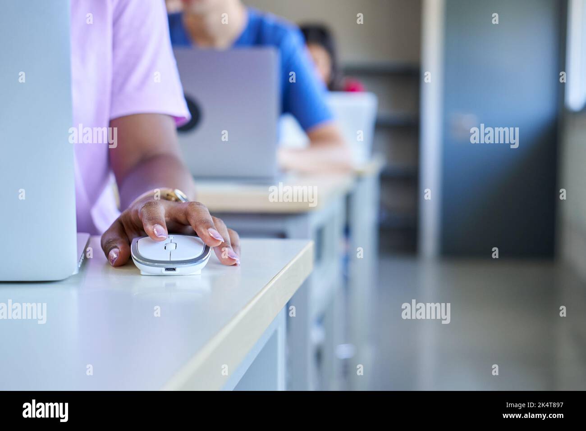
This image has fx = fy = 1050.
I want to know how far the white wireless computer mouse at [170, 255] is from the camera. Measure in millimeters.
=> About 942 millimeters.
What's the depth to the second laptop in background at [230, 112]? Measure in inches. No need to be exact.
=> About 62 inches.
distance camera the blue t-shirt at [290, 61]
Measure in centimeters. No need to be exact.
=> About 203 centimeters.
